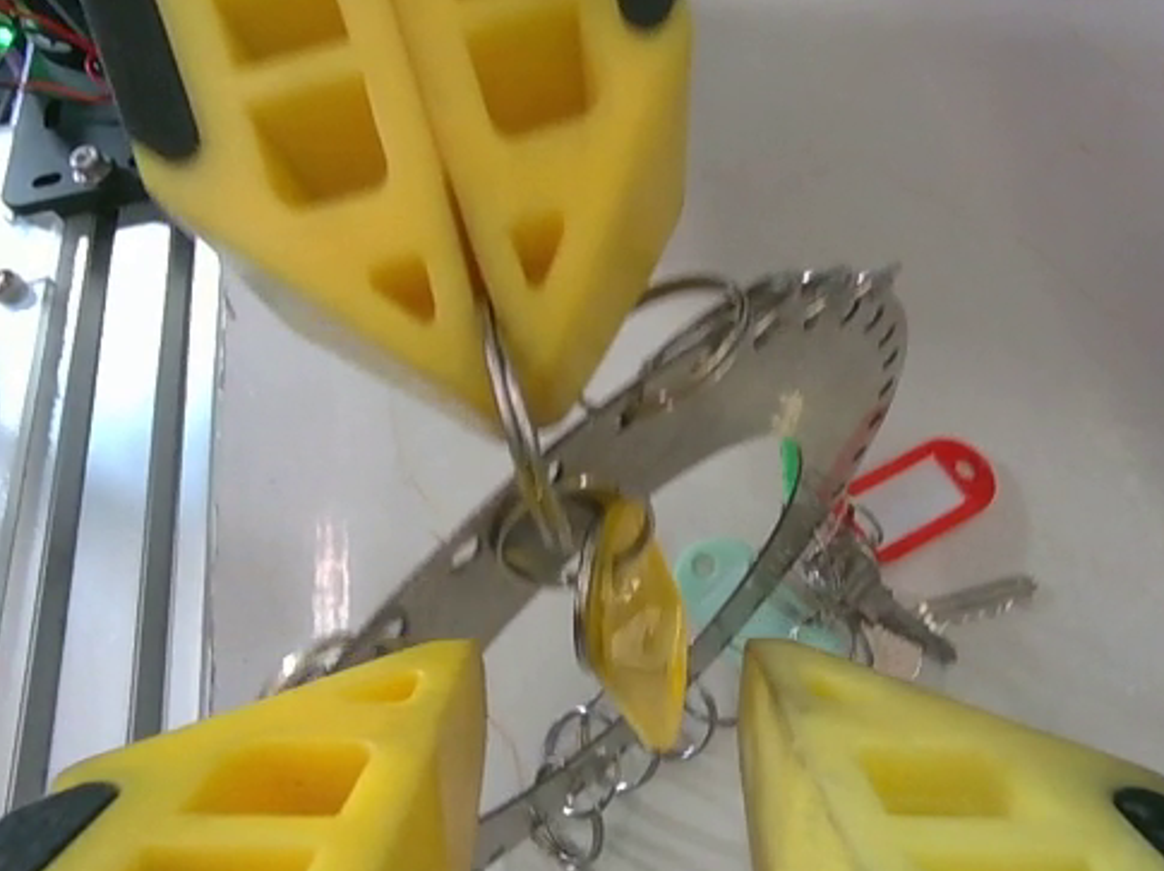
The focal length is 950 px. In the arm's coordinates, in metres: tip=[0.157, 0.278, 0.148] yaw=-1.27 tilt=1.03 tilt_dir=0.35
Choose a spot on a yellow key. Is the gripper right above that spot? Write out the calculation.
Yellow key: pixel (634, 608)
Spot straight below the gripper: (617, 697)
Error right in the picture ≈ 0.002 m
Error up in the picture ≈ 0.008 m
Picture right, in the arm's axes = (cos(yaw), sin(yaw)) = (cos(-1.27), sin(-1.27)) = (0.296, -0.955)
Picture up, in the arm's axes = (-sin(yaw), cos(yaw)) = (0.955, 0.296)
Move = error right × picture right + error up × picture up = 0.002 × (0.296, -0.955) + 0.008 × (0.955, 0.296) = (0.008, 0.000) m
Target = tip + move = (0.157, 0.278) + (0.008, 0.000) = (0.165, 0.278) m
Distance to move = √(0.008² + 0.000²) = 0.008 m
Lined up (within 0.02 m)? 0.008 < 0.02, so yes
